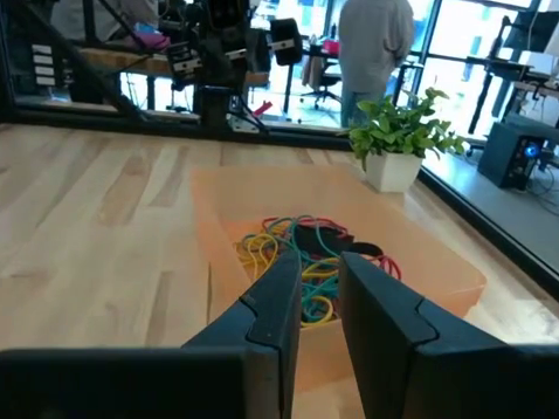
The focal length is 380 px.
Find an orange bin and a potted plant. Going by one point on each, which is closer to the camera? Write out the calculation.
Orange bin: pixel (243, 194), depth ≈ 45.3 cm
Potted plant: pixel (400, 132), depth ≈ 53.8 cm
Comparison: 45.3 < 53.8
Answer: orange bin
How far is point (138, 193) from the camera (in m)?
0.490
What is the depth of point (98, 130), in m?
0.682
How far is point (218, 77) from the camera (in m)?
0.542
